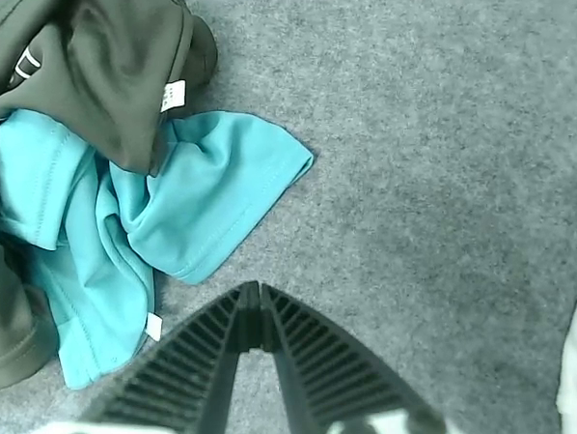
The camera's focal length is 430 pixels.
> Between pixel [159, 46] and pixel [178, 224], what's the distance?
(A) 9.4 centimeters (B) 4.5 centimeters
A
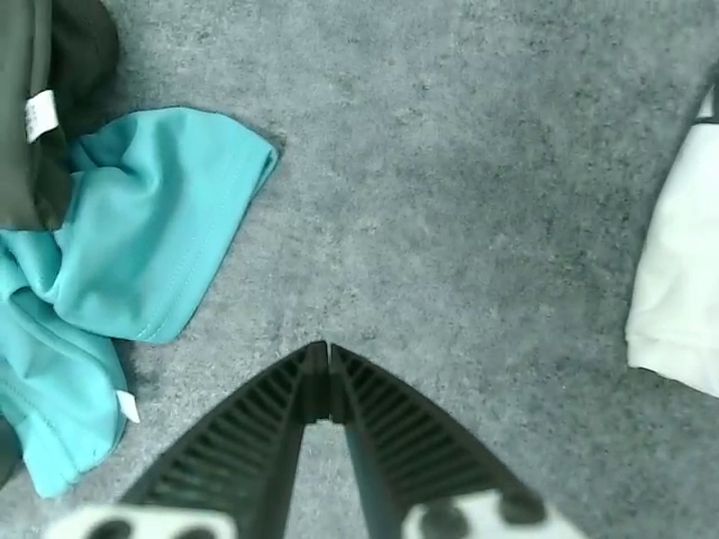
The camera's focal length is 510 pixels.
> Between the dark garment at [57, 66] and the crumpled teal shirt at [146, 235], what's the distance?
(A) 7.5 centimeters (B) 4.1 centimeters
A
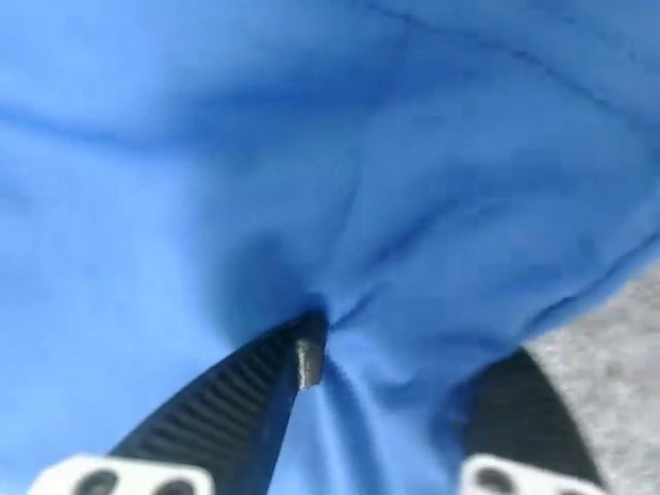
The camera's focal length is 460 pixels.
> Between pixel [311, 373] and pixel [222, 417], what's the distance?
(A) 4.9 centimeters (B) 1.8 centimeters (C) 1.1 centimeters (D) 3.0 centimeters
D
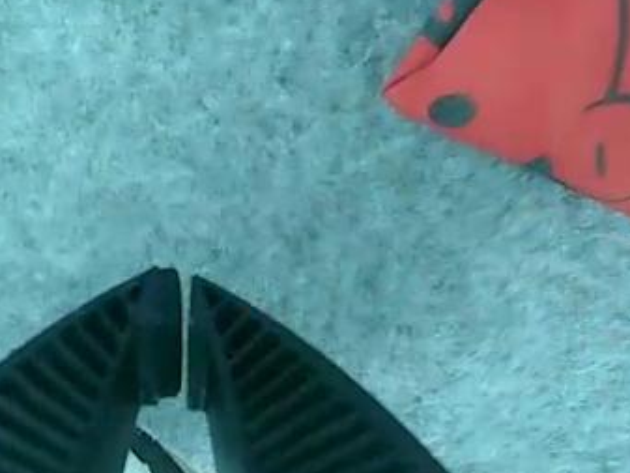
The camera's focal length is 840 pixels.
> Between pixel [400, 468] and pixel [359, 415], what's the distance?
1.0 centimeters
